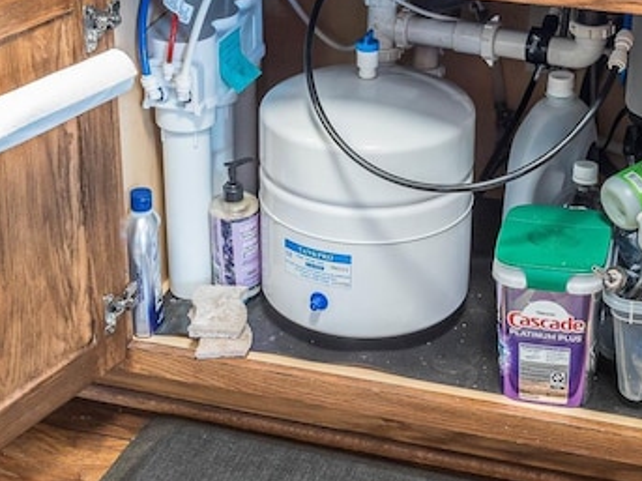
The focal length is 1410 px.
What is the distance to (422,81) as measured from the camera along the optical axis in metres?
1.71

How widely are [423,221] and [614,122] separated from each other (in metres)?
0.35

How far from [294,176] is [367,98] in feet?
0.43

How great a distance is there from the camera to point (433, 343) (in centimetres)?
170

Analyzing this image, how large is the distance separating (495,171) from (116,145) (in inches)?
21.5

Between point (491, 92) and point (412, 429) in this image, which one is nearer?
point (412, 429)

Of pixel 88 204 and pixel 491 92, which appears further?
pixel 491 92

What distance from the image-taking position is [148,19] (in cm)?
165

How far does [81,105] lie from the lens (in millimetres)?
1337

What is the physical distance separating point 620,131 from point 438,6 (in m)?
0.32

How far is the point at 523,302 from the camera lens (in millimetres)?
1554

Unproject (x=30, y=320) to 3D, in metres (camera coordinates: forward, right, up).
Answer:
(1.51, -0.30, -0.08)

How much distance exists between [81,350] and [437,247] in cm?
43

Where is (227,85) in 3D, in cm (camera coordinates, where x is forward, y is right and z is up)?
(172, -11, 19)

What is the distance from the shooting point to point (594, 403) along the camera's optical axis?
158 cm

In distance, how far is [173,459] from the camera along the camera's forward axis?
5.60 ft

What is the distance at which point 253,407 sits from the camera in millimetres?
1681

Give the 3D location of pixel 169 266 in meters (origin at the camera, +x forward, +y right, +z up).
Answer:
(1.81, -0.19, -0.03)

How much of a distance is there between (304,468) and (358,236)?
0.29m

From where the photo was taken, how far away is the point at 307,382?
1625 millimetres
